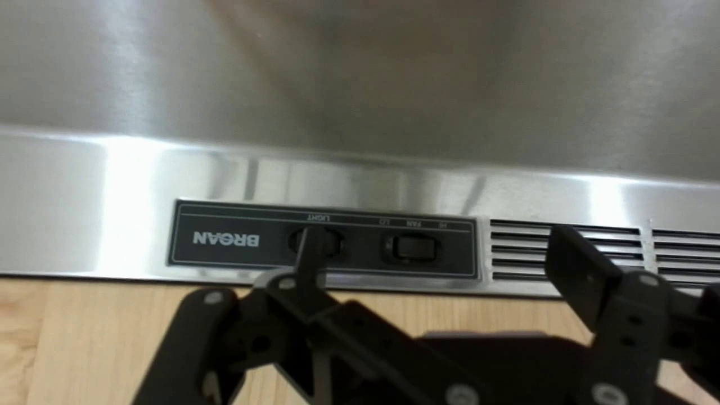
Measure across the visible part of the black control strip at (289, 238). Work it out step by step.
Real size ≈ 14.4 cm
Endpoints: (172, 232), (476, 250)
Size in the image = √((476 − 172)² + (250 − 232)²) = 305 px
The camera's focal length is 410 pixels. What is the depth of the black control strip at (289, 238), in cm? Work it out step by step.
Depth = focal length × real size / size in the image = 410 × 14.4 / 305 = 19.4 cm
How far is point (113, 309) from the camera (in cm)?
18.0
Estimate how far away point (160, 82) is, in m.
0.166
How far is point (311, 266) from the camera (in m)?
0.126
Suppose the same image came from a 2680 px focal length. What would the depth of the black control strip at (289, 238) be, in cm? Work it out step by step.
Depth = focal length × real size / size in the image = 2680 × 14.4 / 305 = 126.5 cm
